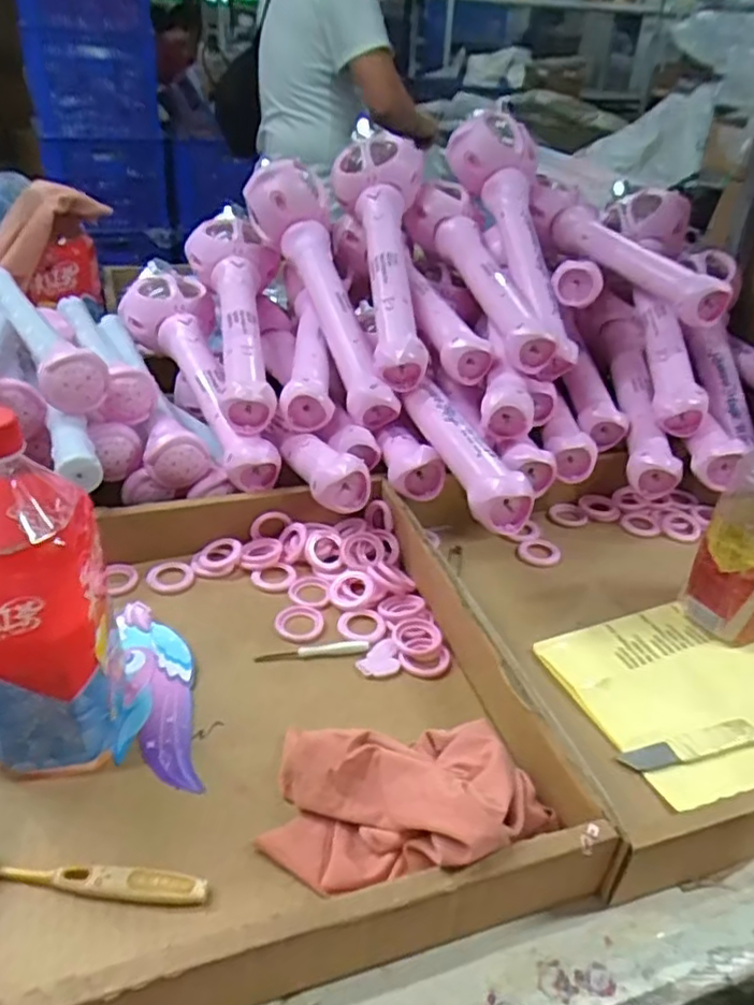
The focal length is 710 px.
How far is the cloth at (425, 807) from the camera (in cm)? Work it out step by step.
Opposite edges: (255, 842), (557, 823)
Physical span ≈ 16.9 cm
Apparent span = √((557 − 255)² + (842 − 823)²) = 303 px
Depth = focal length × physical span ÷ apparent span = 710 × 16.9 ÷ 303 = 39.6 cm
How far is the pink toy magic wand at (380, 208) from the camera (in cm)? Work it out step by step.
Opposite edges: (385, 131), (391, 388)
Physical span ≈ 26.3 cm
Apparent span = √((391 − 385)² + (388 − 131)²) = 257 px
Depth = focal length × physical span ÷ apparent span = 710 × 26.3 ÷ 257 = 72.7 cm
